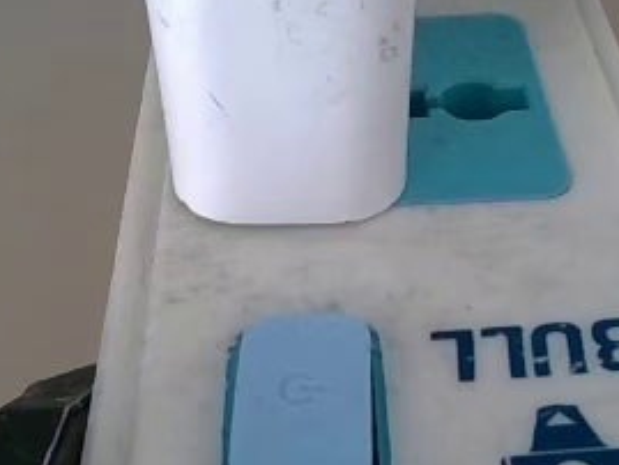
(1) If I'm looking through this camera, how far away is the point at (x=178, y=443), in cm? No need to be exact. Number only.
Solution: 7
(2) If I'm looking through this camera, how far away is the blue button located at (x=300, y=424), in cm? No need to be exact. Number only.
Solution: 7
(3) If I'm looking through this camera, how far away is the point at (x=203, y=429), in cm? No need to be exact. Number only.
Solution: 7
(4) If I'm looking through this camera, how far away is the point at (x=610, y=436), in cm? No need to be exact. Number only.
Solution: 7
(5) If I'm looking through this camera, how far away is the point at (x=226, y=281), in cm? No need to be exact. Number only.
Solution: 8
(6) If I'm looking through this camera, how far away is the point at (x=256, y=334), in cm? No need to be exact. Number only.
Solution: 7
